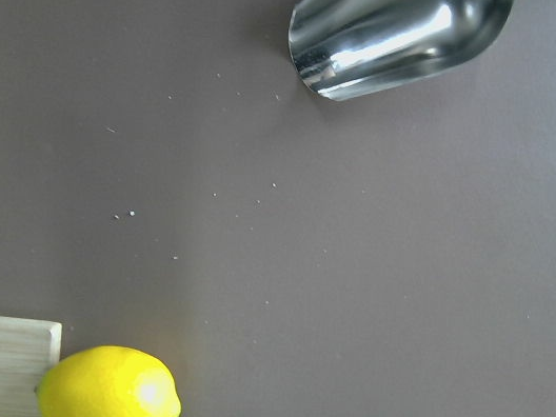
> Find out if the point at x=116, y=34 is farther than 20 inches from the camera
no
> distance from camera to the point at x=99, y=117?
about 14 inches
> Estimate the distance between the camera and the point at x=366, y=308.
about 15 inches
> distance camera the point at x=349, y=126
about 14 inches
> In this picture, how far from the camera is the point at x=32, y=275?
about 14 inches
> Give me the depth of the point at x=437, y=416.
about 15 inches
> The point at x=203, y=363 is less than 30 inches from camera, true?
yes
